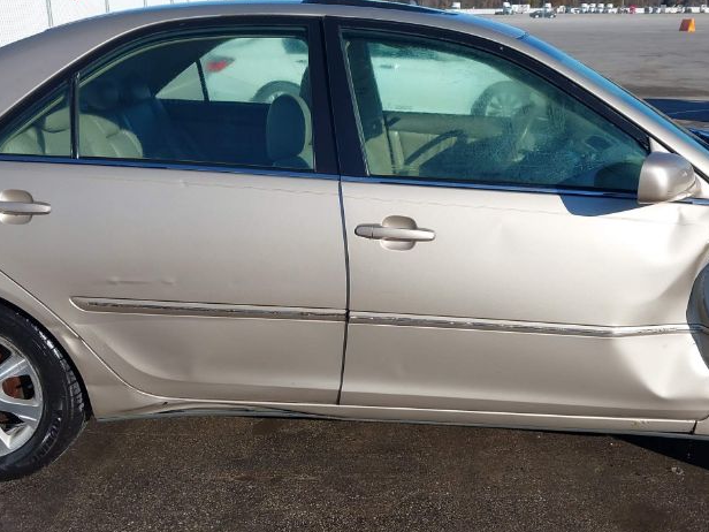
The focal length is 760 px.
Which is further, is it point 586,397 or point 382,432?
point 382,432

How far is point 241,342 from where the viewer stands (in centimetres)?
261

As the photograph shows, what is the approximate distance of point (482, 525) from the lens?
2578mm

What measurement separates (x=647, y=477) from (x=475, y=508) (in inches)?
27.3

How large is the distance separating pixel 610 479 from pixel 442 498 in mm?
650

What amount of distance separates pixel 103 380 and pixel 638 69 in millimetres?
19012

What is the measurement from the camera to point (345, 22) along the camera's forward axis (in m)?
2.61

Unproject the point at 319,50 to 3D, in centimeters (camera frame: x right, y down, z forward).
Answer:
(-12, -74, 260)

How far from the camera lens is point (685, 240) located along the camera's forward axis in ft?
7.82

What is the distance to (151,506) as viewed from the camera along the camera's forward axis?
269 centimetres

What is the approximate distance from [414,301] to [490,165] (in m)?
0.52

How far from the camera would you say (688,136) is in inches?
105

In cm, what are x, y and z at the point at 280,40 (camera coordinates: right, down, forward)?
(-26, -79, 269)

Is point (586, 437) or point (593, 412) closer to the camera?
point (593, 412)

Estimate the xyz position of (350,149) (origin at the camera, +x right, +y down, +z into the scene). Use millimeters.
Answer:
(-13, -387, 2521)

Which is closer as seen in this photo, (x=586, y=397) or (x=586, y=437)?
(x=586, y=397)

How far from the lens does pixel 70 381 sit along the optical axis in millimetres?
2722

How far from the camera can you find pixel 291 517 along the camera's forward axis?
262cm

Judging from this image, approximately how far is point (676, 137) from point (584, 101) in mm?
325

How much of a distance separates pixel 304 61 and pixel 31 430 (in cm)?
163

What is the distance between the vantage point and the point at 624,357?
2.48 meters
